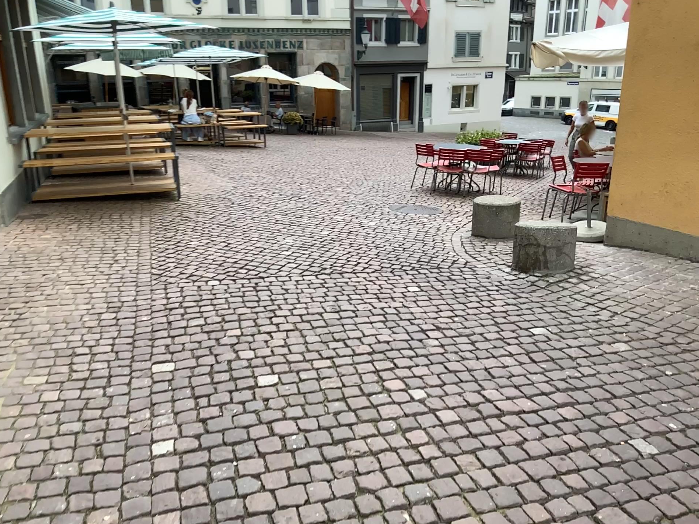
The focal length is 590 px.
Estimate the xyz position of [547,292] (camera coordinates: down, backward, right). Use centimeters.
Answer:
(24, -444, 149)

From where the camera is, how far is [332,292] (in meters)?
4.27

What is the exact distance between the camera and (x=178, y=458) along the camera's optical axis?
2.36 m

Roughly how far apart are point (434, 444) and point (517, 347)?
46.1 inches

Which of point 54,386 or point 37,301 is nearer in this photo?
point 54,386

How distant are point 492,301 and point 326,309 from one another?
1211 millimetres

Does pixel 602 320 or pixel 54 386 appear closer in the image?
pixel 54 386

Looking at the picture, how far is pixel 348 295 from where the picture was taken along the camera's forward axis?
422 centimetres

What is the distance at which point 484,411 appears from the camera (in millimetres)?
2725

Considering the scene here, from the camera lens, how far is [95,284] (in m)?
4.40

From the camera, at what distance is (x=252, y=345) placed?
339cm

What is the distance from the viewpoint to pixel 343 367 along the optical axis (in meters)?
3.14

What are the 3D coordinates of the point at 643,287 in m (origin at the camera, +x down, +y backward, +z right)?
(0.20, -4.60, 2.30)

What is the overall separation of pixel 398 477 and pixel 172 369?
1.42m

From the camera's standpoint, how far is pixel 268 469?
2.29 metres

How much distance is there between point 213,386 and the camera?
9.60 ft

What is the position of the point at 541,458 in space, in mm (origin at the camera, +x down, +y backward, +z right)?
(795, -2378, 778)

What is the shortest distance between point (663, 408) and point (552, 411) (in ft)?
1.74

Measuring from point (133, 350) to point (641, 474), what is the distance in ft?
8.48

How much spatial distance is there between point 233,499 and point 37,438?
976 millimetres
